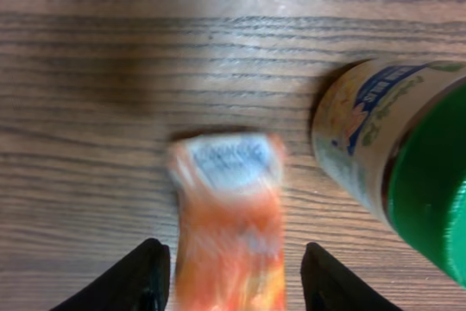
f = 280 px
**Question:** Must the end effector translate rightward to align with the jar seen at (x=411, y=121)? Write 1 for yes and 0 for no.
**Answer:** 1

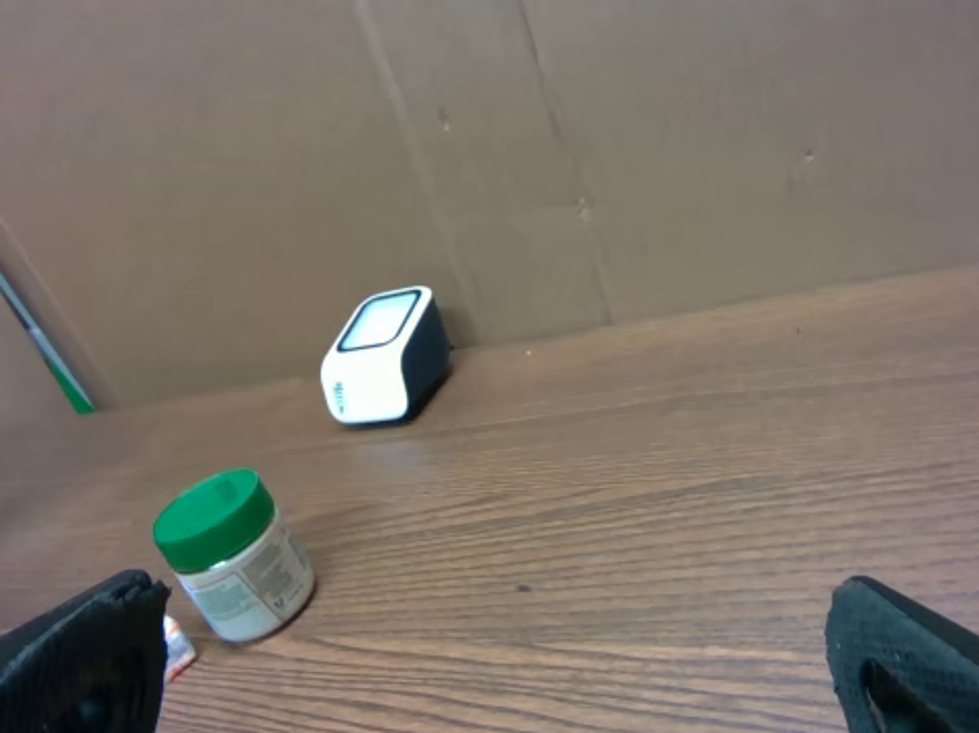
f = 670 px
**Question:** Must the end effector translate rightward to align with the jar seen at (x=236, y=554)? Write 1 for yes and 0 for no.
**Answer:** 0

